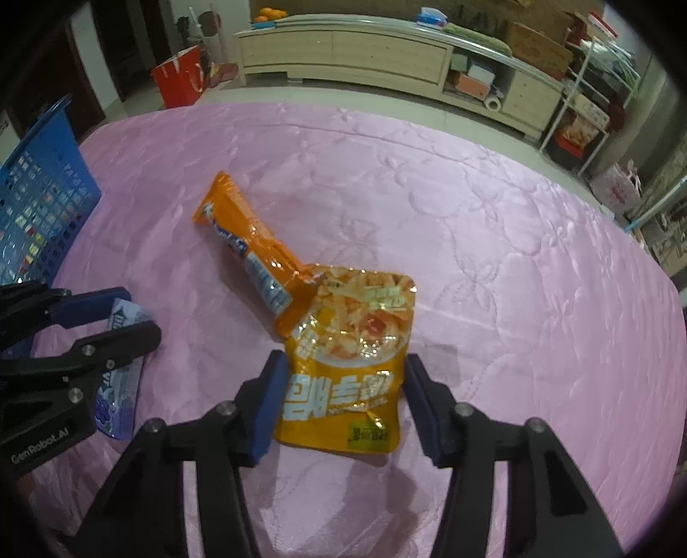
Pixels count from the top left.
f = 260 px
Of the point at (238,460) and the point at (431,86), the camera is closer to the point at (238,460).
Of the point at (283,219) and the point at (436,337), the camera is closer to the point at (436,337).
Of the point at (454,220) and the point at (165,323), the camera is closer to the point at (165,323).
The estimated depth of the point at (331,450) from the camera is 0.117 m.
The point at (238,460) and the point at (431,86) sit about 1.364 m from each other.
